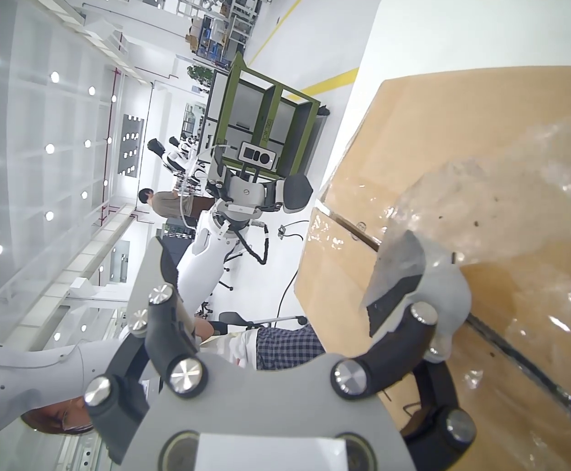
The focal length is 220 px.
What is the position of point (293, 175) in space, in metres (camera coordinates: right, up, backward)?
(0.009, 0.088, -0.313)

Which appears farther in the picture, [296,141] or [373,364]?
[296,141]

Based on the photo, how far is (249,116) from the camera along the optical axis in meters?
1.574

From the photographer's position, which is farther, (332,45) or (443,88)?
(332,45)

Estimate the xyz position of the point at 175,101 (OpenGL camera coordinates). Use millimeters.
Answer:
(-2858, 3436, -5163)

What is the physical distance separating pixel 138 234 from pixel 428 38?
22.118 ft

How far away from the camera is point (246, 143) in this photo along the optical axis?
0.362 metres

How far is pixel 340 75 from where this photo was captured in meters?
1.531

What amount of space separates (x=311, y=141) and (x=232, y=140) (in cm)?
61.6

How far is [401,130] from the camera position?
15.2 centimetres

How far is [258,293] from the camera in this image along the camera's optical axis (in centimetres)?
231.0

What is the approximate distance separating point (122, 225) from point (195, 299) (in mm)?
6544

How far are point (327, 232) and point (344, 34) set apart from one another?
208.2 centimetres

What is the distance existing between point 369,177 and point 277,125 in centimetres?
167.7

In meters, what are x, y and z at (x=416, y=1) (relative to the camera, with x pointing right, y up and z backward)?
(0.226, 0.399, -0.318)

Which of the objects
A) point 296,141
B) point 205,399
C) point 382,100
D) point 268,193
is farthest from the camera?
point 296,141

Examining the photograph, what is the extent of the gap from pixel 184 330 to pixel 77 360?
0.419 m

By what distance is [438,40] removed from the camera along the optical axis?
0.935 ft

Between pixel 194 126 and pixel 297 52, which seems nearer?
pixel 297 52

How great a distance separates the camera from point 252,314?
7.781 feet

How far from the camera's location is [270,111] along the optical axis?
1.420 m

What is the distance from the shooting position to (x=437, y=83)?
0.129 meters

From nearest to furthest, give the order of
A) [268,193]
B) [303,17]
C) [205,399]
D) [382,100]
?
[205,399] < [382,100] < [268,193] < [303,17]
